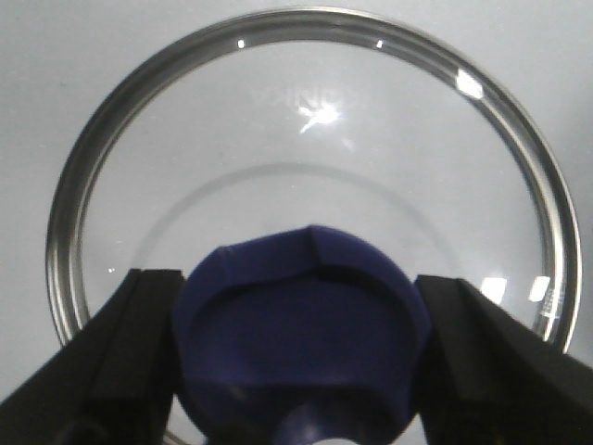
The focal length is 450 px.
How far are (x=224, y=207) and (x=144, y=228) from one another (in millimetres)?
40

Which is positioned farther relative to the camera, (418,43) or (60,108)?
(60,108)

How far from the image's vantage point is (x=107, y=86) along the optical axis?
8.59 inches

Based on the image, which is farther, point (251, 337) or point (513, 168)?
point (513, 168)

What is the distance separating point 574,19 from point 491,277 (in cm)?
12.6

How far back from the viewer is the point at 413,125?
216 mm

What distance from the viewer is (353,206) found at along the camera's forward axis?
219 mm

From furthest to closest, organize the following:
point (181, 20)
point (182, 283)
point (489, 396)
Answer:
point (181, 20) → point (182, 283) → point (489, 396)

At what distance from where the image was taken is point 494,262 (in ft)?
0.716

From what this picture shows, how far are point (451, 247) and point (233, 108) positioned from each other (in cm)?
12.4

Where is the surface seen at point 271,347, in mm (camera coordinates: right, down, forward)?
(-5, 28, 88)

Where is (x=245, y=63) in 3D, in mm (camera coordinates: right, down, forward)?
(-25, -65, 215)

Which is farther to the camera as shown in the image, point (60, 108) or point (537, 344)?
point (60, 108)

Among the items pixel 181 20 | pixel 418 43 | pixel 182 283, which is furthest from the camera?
pixel 181 20

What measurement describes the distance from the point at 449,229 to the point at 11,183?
213 mm

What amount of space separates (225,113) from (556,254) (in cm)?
14.9

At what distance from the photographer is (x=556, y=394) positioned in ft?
0.233

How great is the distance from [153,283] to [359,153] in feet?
0.451

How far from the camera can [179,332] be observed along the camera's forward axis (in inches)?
3.47

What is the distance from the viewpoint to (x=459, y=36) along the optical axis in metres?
0.213

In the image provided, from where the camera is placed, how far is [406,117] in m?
0.215

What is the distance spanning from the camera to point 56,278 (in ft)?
0.484

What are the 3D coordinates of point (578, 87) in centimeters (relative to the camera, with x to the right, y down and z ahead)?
(13.1, -5.3, 21.3)
